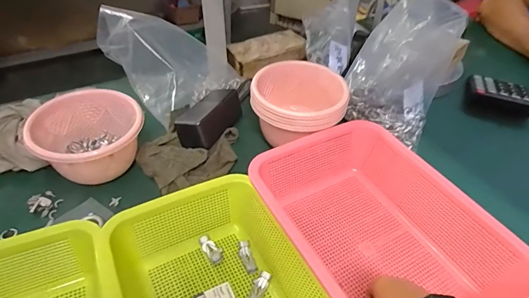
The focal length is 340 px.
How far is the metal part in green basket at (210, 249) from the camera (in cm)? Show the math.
Endpoints: (199, 238), (221, 260)
Real size ≈ 3.9 cm
Apparent size = √((221 − 199)² + (260 − 238)²) = 31 px
Distance = focal length × real size / apparent size = 340 × 3.9 / 31 = 42.8 cm
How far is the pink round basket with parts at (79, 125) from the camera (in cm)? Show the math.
Endpoints: (22, 128), (141, 128)
Real size ≈ 17.6 cm
Apparent size = 141 − 22 = 119 px
Distance = focal length × real size / apparent size = 340 × 17.6 / 119 = 50.3 cm
